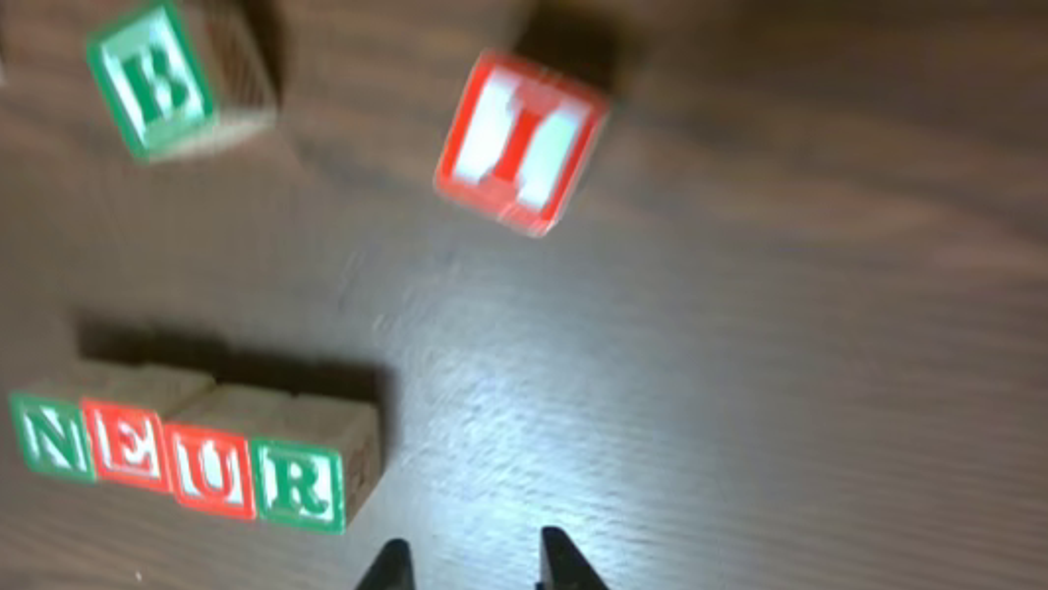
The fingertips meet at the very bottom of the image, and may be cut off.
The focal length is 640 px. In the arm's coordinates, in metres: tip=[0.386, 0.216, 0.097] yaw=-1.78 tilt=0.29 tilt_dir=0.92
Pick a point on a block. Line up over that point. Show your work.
Block: at (531, 117)
Where the gripper would land: (550, 369)
Gap right in the image ≈ -0.002 m
Gap up in the image ≈ 0.069 m
Image right, in the arm's axes = (cos(yaw), sin(yaw)) = (cos(-1.78), sin(-1.78)) = (-0.208, -0.978)
Image up, in the arm's axes = (-sin(yaw), cos(yaw)) = (0.978, -0.208)
Move = gap right × image right + gap up × image up = -0.002 × (-0.208, -0.978) + 0.069 × (0.978, -0.208) = (0.068, -0.012) m
Goal = tip + move = (0.386, 0.216) + (0.068, -0.012) = (0.454, 0.204) m
Distance to move = √(0.068² + (-0.012)²) = 0.069 m
Lined up before moving (within 0.02 m)? 0.069 ≥ 0.02, so no
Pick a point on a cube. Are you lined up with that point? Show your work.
Cube: at (213, 429)
Where the gripper would land: (550, 369)
Gap right in the image ≈ -0.098 m
Gap up in the image ≈ -0.020 m
Image right, in the arm's axes = (cos(yaw), sin(yaw)) = (cos(-1.78), sin(-1.78)) = (-0.208, -0.978)
Image up, in the arm's axes = (-sin(yaw), cos(yaw)) = (0.978, -0.208)
Move = gap right × image right + gap up × image up = -0.098 × (-0.208, -0.978) + (-0.020) × (0.978, -0.208) = (0.001, 0.100) m
Goal = tip + move = (0.386, 0.216) + (0.001, 0.100) = (0.387, 0.316) m
Distance to move = √(0.001² + 0.100²) = 0.100 m
Lined up (within 0.02 m)? 0.100 ≥ 0.02, so no
